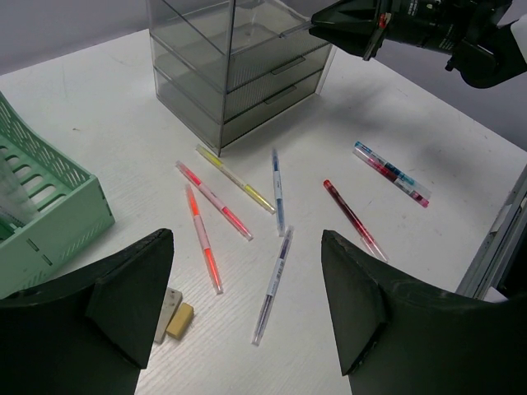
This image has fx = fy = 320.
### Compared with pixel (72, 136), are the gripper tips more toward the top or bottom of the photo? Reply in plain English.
The gripper tips are closer to the bottom edge than pixel (72, 136).

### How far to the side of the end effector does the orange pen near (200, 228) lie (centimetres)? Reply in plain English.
Seen from the wrist camera, the orange pen near (200, 228) is offset from the fingertips by 6.7 cm to the left.

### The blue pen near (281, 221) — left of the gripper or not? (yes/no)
No

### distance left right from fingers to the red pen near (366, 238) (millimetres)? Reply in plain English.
Measured left/right from the fingertips, the red pen near (366, 238) sits 153 mm to the right.

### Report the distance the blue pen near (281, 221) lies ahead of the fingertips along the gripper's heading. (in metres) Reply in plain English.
Counting only the direction the gripper points, the blue pen near (281, 221) is ahead of the jaw tips by 0.171 m.

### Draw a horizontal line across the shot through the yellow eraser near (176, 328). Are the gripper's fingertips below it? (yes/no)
No.

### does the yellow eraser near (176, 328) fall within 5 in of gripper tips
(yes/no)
No

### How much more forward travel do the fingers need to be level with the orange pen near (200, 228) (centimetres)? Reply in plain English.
Depth-wise, along the approach, the orange pen near (200, 228) lies in front of the fingers by 14.8 cm.

